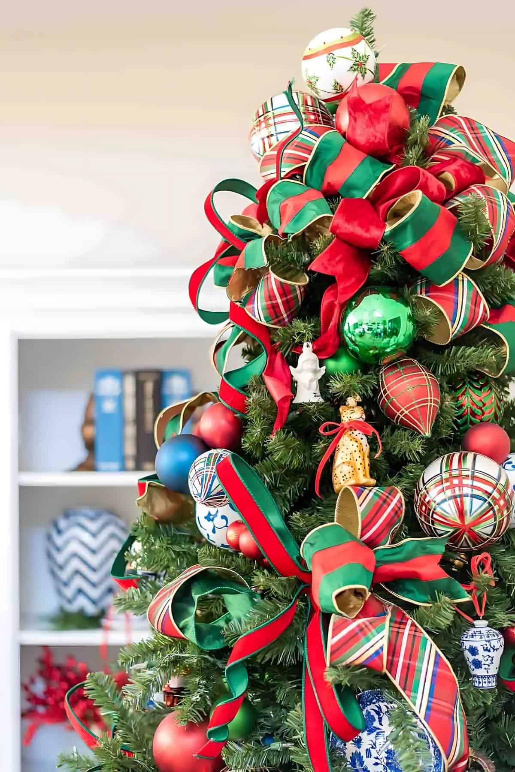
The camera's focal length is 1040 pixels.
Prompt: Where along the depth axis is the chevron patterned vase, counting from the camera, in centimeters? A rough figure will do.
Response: About 248 centimeters.

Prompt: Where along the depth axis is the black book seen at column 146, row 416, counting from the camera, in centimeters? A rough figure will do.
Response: About 250 centimeters.

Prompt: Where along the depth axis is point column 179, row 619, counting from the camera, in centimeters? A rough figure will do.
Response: About 152 centimeters.

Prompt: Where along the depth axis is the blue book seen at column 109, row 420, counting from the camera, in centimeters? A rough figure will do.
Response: About 250 centimeters.

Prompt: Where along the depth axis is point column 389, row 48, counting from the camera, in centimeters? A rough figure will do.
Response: About 250 centimeters.

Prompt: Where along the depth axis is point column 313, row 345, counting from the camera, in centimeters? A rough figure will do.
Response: About 152 centimeters.

